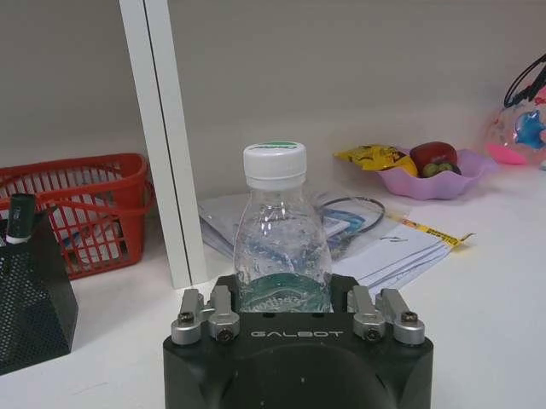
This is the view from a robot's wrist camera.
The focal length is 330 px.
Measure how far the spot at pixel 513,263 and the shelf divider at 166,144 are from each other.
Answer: ~39 centimeters.
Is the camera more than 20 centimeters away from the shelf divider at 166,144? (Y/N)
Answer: Y.
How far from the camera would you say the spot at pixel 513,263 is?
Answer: ~37 centimeters.
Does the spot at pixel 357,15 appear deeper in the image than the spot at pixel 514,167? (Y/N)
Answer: N.
